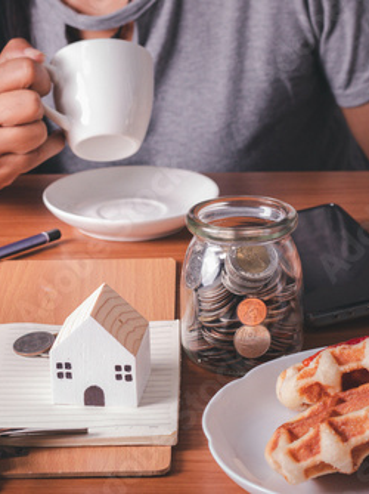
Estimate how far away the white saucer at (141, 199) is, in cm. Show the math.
Edge pixels: (42, 197), (217, 197)
Physical size ≈ 22.6 cm
Size in pixels = 217 − 42 = 175 px
Focal length ≈ 720 px
Distance = focal length × physical size / size in pixels = 720 × 22.6 / 175 = 93.0 cm
